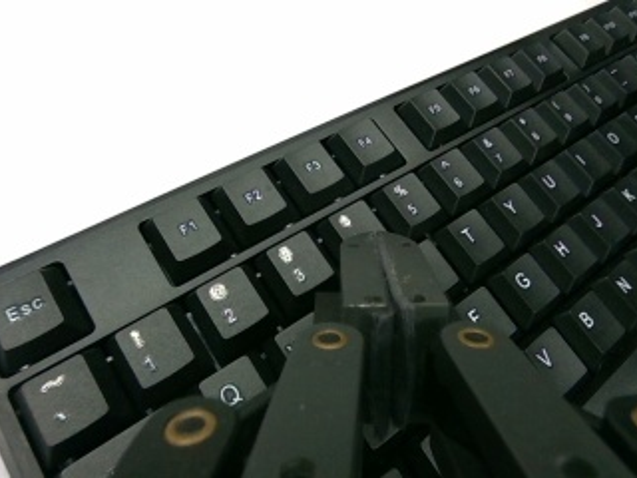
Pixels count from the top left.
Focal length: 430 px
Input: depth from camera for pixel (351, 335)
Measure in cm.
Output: 7.0 centimeters.
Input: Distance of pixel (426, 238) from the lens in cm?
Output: 12.2 centimeters.
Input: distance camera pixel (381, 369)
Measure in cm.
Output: 7.8 centimeters.
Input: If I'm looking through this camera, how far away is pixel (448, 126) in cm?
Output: 13.6 centimeters.
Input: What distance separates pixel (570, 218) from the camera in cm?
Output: 13.4 centimeters.
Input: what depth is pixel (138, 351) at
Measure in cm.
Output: 9.5 centimeters.
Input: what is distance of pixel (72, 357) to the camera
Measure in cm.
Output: 9.4 centimeters.
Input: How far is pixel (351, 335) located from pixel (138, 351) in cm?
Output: 5.2 centimeters.
